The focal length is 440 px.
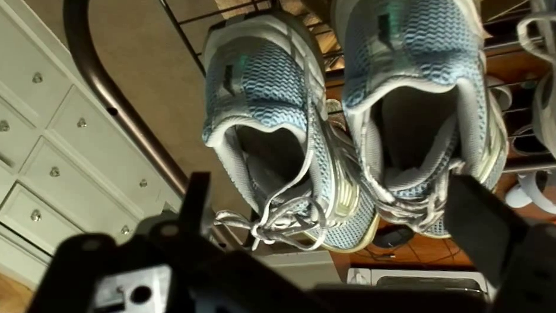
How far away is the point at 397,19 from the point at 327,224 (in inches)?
5.83

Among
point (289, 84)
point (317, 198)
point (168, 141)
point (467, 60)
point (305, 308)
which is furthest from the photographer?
point (168, 141)

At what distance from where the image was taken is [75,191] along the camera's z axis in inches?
65.78

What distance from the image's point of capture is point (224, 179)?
2.346 metres

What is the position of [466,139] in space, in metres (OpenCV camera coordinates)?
(0.104, -0.009, 0.251)

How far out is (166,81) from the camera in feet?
6.067

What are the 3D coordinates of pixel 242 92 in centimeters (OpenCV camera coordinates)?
(-2.1, -3.9, 26.2)

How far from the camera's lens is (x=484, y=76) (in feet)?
0.831

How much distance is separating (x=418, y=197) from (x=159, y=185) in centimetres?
202.2

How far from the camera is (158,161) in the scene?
295mm

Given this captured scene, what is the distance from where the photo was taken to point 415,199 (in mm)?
272

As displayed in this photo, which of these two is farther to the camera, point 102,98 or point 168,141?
point 168,141

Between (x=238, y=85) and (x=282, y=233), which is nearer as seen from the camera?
(x=238, y=85)

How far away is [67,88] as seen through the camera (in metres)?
1.730

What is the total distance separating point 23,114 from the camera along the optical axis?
4.950 ft

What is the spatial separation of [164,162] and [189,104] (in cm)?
170.0

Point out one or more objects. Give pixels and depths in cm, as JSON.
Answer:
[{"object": "blue shoes", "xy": [270, 76], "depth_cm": 26.9}]

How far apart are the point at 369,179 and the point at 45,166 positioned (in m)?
1.591
